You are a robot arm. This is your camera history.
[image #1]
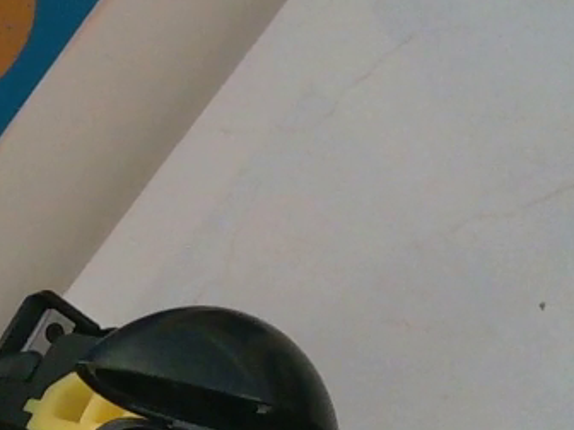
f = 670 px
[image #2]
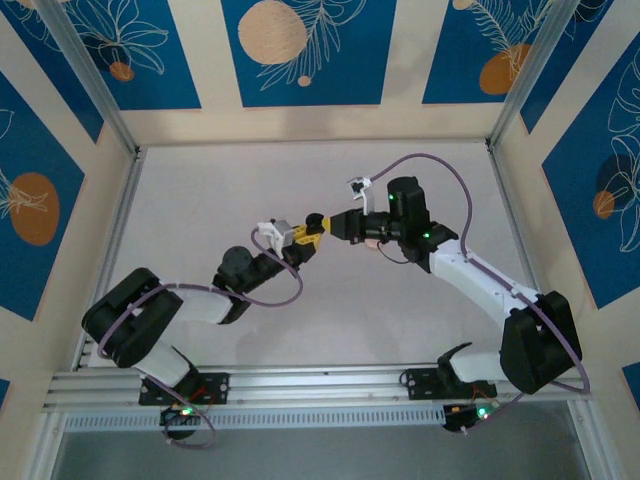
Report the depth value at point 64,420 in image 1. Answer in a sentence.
Point 64,420 in image 1 sits 13.9 centimeters from the camera.
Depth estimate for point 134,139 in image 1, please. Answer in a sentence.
The range from the camera to point 134,139 in image 1 is 73.4 centimeters.
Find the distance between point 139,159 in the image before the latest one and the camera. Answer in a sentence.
Looking through the camera, point 139,159 in the image before the latest one is about 74.3 centimeters away.
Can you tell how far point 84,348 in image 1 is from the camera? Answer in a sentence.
Point 84,348 in image 1 is at a depth of 15.2 centimeters.
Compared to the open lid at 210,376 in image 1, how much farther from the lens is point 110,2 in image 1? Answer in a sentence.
The distance from the camera to point 110,2 in image 1 minus the distance to the open lid at 210,376 in image 1 comes out to 58.1 centimeters.
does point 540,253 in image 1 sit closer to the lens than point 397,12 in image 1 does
Yes.
